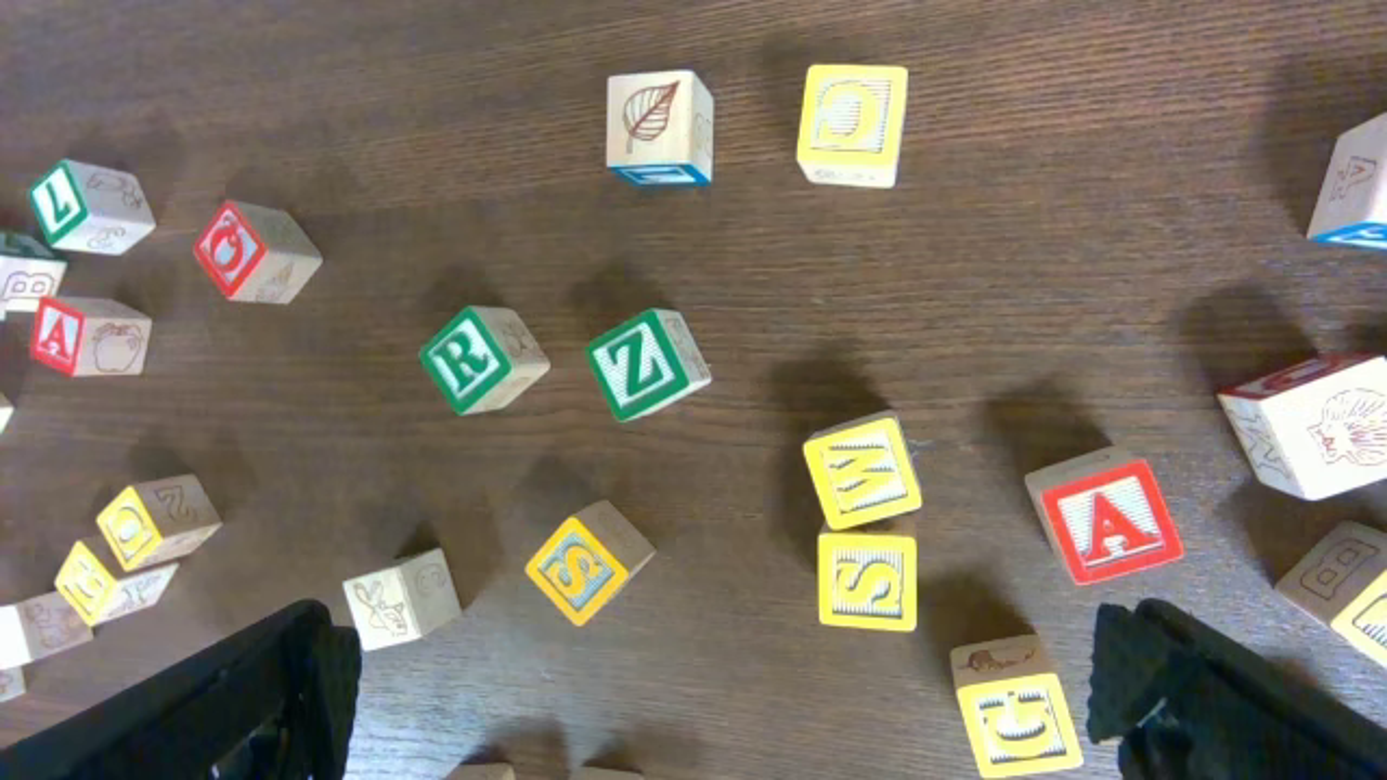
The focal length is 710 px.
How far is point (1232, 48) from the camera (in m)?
0.213
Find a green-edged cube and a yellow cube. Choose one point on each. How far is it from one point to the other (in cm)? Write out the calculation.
Green-edged cube: at (642, 356), depth: about 24.1 cm
Yellow cube: at (863, 560), depth: about 22.4 cm
Difference across the image: about 9.7 cm
Depth difference = 24.1 - 22.4 = 1.7 cm
Total distance = sqrt(difference across the image^2 + depth difference^2) = sqrt(9.7^2 + 1.7^2) = 9.8 cm
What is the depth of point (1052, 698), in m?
0.211
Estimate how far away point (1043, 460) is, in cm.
23.5
